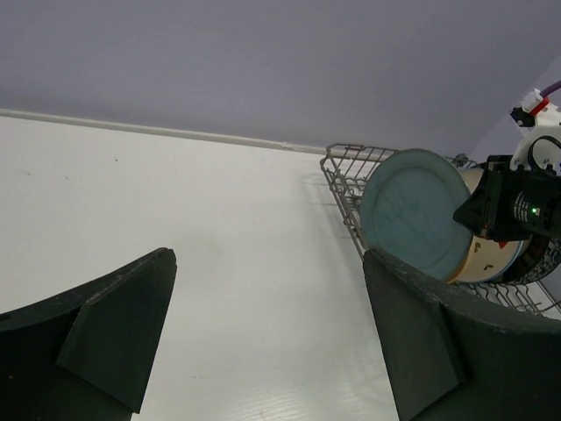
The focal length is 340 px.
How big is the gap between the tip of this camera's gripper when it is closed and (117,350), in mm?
70

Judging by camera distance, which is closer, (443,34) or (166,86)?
(166,86)

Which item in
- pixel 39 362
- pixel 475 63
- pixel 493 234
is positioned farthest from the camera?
pixel 475 63

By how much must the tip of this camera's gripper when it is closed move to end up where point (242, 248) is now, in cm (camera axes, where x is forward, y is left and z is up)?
(39.5, 5.9, -3.6)

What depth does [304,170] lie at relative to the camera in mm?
736

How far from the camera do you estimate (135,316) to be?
0.11m

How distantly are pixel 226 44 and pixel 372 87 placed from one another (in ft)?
1.07

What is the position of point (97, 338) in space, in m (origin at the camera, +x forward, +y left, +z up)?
(0.088, 0.048, -0.032)

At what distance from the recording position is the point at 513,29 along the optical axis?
714mm

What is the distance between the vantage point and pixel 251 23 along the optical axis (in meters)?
0.59

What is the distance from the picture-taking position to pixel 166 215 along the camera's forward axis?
1.772 ft

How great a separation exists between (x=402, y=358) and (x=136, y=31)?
0.63 meters

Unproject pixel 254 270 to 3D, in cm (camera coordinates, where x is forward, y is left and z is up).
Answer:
(52.3, 4.3, -8.4)

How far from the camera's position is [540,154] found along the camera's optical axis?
0.36m

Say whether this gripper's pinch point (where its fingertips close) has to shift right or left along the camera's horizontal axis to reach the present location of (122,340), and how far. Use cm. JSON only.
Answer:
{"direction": "left", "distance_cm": 4.2}

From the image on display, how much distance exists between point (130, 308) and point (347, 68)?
69.8 cm

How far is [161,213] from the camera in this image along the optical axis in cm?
53.8

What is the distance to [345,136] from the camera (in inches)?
32.86

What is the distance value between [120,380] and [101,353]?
0.052ft

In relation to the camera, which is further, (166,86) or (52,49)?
(166,86)

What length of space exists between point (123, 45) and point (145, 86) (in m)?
0.08

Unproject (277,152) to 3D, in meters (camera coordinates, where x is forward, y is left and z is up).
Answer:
(0.748, 0.012, 0.138)

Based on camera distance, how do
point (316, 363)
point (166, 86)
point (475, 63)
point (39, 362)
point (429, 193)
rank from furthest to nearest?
point (475, 63), point (166, 86), point (429, 193), point (316, 363), point (39, 362)

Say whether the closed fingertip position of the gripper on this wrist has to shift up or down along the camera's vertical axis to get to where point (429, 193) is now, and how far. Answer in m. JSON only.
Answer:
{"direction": "up", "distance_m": 0.050}

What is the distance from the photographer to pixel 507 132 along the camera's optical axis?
2.921 feet

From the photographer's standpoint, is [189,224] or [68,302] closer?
[68,302]

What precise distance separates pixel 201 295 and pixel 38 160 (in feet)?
1.11
